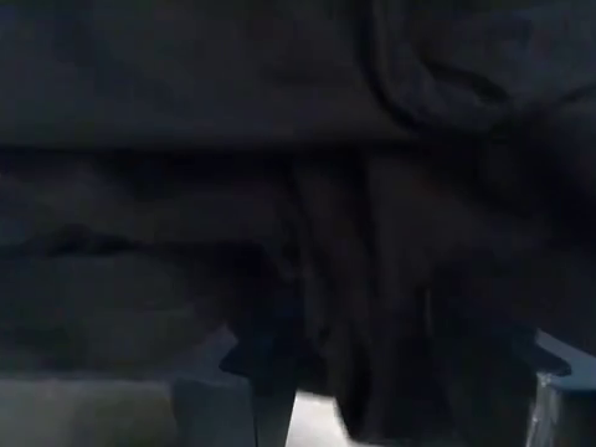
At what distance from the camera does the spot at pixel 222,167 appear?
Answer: The spot at pixel 222,167 sits about 111 mm away.
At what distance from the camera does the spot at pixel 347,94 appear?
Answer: The spot at pixel 347,94 sits about 101 mm away.
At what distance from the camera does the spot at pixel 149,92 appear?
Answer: The spot at pixel 149,92 sits about 104 mm away.
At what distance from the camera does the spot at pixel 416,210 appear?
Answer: The spot at pixel 416,210 sits about 103 mm away.
